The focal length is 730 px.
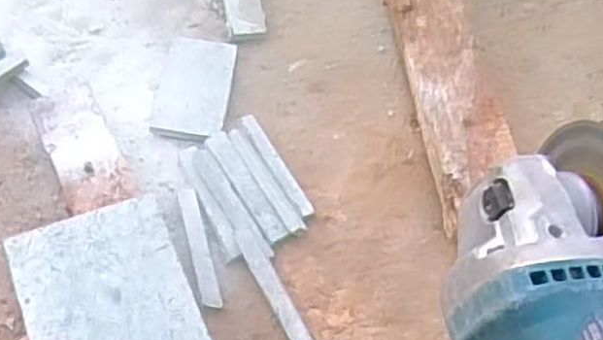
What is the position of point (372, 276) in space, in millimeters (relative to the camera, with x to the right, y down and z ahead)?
(52, 79, 553)

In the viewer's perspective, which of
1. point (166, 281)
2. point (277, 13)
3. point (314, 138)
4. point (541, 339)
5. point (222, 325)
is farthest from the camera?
point (277, 13)

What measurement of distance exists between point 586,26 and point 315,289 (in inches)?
14.27

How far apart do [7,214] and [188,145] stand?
15.4 cm

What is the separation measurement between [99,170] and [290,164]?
15.5 centimetres

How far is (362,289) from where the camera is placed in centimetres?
54.7

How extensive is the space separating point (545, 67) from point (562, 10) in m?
0.074

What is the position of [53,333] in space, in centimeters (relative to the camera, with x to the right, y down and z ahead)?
(-14.7, 9.7, 42.1)

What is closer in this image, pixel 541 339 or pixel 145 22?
pixel 541 339

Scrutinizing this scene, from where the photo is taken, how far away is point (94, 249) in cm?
45.2

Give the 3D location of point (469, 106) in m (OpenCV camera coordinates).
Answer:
(0.129, -0.049, 0.585)

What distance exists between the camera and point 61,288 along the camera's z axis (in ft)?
1.431

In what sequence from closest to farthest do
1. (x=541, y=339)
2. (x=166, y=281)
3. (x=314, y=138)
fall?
(x=541, y=339) < (x=166, y=281) < (x=314, y=138)

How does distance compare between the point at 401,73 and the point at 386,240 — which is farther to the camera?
the point at 401,73

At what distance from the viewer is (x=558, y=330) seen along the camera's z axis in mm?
294

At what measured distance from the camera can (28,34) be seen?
647mm

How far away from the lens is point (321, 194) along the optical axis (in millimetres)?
585

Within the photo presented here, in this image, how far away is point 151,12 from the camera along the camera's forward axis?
67.2 centimetres

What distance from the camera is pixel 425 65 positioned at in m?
0.622

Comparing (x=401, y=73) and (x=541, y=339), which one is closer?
(x=541, y=339)

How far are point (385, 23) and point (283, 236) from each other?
241mm

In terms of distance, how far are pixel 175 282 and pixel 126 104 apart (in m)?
0.221

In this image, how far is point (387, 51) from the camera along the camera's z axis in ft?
2.182
